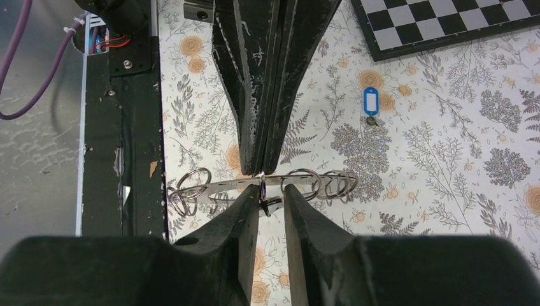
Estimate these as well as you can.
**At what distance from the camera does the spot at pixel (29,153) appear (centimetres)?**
42.3 centimetres.

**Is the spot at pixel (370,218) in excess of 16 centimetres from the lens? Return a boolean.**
True

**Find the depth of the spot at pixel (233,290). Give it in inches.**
2.6 inches.

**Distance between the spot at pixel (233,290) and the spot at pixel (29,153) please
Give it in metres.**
0.514 metres.

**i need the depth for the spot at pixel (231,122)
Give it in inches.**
16.8 inches.

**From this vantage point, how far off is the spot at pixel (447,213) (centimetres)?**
37.9 centimetres.

